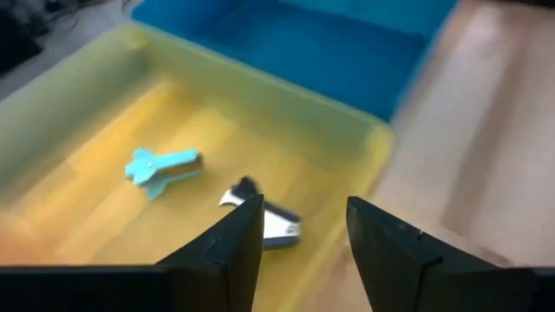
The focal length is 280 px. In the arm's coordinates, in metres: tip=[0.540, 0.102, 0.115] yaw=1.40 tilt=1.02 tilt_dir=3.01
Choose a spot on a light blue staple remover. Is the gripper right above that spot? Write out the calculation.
Light blue staple remover: pixel (162, 169)
Going straight down, the gripper lands at: (306, 274)
Offset right in the picture: about -0.102 m
Offset up in the picture: about 0.071 m
Picture right, in the arm's axes = (cos(yaw), sin(yaw)) = (cos(1.40), sin(1.40)) = (0.170, 0.985)
Picture up, in the arm's axes = (-sin(yaw), cos(yaw)) = (-0.985, 0.170)
Move = offset right * picture right + offset up * picture up = -0.102 * (0.170, 0.985) + 0.071 * (-0.985, 0.170) = (-0.087, -0.088) m
Goal = tip + move = (0.540, 0.102) + (-0.087, -0.088) = (0.453, 0.014) m
Distance to move = sqrt((-0.087)^2 + (-0.088)^2) = 0.124 m
Lined up (within 0.02 m)? 0.124 >= 0.02, so no
